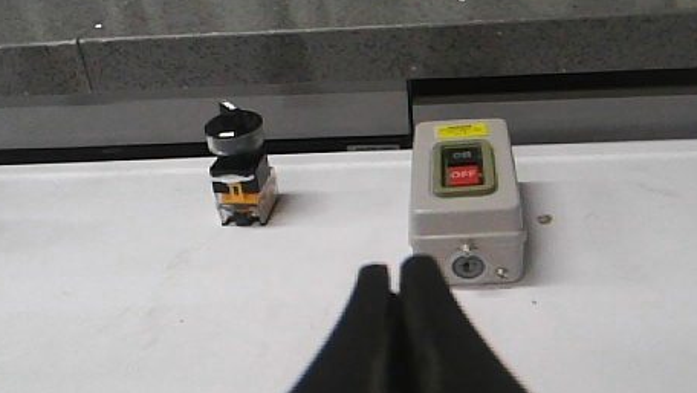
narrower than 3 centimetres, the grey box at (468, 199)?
no
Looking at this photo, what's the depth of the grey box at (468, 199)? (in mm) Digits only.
382
